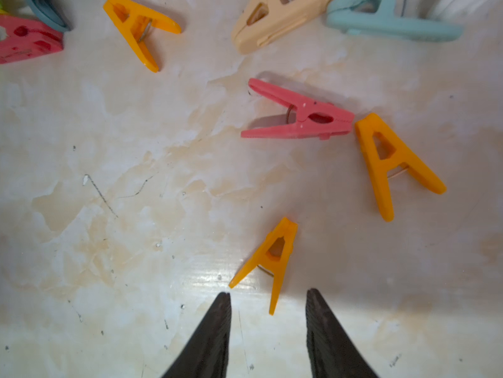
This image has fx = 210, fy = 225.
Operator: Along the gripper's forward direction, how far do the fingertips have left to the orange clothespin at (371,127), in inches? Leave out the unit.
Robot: 1.8
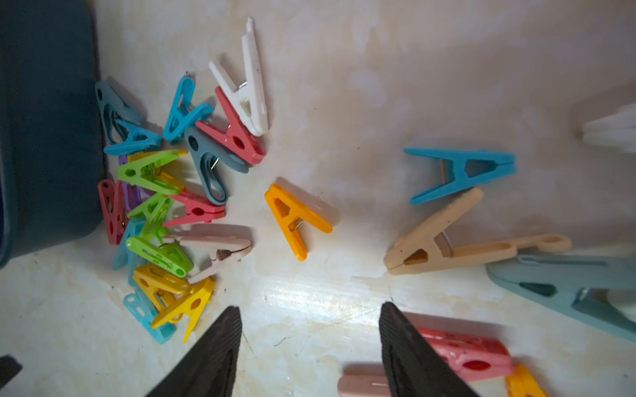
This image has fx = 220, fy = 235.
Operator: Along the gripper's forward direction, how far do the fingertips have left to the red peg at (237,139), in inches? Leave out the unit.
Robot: 3.6
